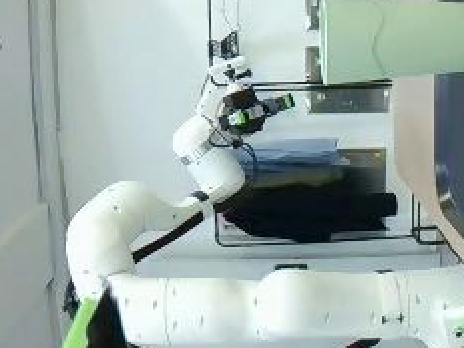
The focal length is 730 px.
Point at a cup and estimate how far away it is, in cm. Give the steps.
Location: (374, 39)
Endpoints: (404, 1), (404, 75)
Span in the image = 75 - 1 = 74 px
Physical span ≈ 6.9 cm
Distance from the camera = focal length · physical span / span in the image = 730 · 6.9 / 74 = 68.1 cm
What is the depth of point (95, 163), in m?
4.451
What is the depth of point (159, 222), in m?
1.349
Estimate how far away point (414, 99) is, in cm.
107.4
